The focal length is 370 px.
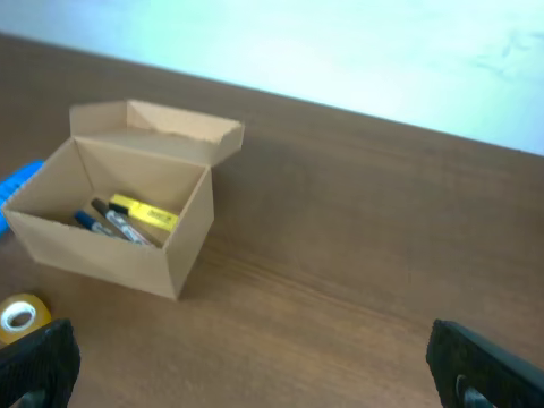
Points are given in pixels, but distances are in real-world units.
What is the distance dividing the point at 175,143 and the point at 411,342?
39.8cm

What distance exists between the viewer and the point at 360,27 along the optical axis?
62.0 centimetres

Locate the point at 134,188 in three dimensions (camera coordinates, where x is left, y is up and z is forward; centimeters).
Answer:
(19.3, 2.1, 50.7)

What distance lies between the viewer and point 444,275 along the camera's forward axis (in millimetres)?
483

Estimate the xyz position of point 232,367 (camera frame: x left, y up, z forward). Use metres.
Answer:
(0.042, -0.173, 0.386)

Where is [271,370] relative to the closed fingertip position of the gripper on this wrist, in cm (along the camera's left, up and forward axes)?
(-0.3, -14.1, 29.2)

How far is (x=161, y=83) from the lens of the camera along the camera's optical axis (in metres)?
0.755

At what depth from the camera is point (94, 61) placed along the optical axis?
2.626 feet

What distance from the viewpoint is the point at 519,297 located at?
1.543 ft

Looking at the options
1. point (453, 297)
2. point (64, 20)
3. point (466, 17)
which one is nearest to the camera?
point (453, 297)

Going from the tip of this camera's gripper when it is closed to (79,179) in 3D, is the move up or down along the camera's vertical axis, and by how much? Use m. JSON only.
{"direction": "up", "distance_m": 0.068}

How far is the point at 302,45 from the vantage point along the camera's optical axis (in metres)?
0.672

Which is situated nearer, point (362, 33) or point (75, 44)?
point (362, 33)

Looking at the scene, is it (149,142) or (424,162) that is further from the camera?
(424,162)

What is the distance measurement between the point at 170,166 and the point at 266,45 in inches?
14.31

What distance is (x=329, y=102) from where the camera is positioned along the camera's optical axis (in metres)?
0.733

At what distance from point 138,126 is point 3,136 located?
0.251 metres

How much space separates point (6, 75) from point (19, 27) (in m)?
0.194

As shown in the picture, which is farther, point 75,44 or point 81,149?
point 75,44

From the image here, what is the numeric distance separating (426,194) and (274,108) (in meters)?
0.322

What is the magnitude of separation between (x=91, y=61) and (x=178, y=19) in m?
0.241

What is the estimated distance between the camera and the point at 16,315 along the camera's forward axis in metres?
0.394

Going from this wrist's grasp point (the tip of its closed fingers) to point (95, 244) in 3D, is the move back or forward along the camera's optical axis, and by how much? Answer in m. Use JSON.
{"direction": "forward", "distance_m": 0.283}

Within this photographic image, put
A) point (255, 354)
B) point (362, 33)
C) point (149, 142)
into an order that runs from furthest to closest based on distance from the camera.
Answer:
point (362, 33) → point (149, 142) → point (255, 354)

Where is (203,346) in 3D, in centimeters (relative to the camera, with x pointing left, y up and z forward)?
(7.5, -15.5, 39.8)

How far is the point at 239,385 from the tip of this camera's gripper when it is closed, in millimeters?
319

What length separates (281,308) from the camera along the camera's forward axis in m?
0.435
